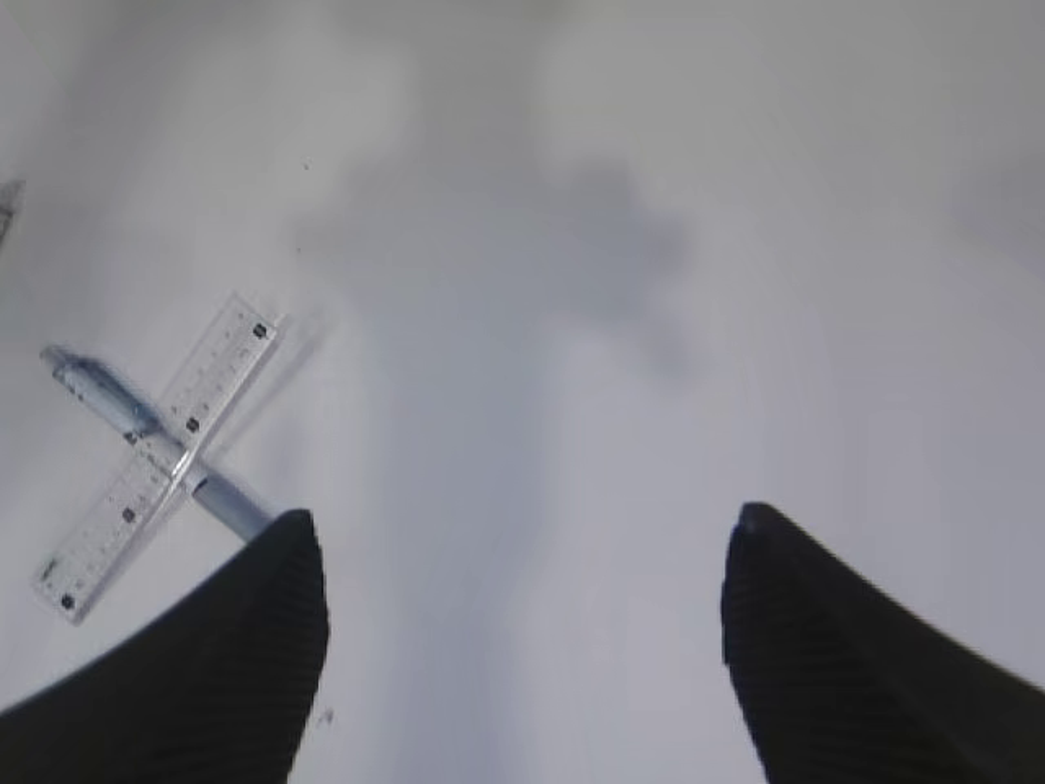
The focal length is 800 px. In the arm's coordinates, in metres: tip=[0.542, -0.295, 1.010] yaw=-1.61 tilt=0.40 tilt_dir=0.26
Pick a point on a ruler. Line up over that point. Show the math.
Ruler: pixel (237, 342)
Spot straight below the gripper: (572, 399)
Error right in the picture ≈ -0.138 m
Error up in the picture ≈ 0.025 m
Picture right, in the arm's axes = (cos(yaw), sin(yaw)) = (cos(-1.61), sin(-1.61)) = (-0.039, -0.999)
Picture up, in the arm's axes = (-sin(yaw), cos(yaw)) = (0.999, -0.039)
Move = error right · picture right + error up · picture up = -0.138 · (-0.039, -0.999) + 0.025 · (0.999, -0.039) = (0.030, 0.137) m
Goal = tip + move = (0.542, -0.295) + (0.030, 0.137) = (0.572, -0.158) m
Length of the move = √(0.030² + 0.137²) = 0.140 m
Already lined up (within 0.02 m)? 0.140 ≥ 0.02, so no
